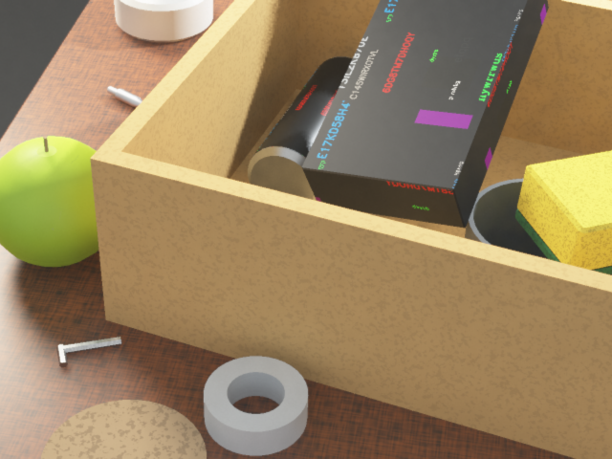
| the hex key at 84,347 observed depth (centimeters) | 73.1 |
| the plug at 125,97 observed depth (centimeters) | 93.7 |
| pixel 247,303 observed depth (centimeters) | 70.1 |
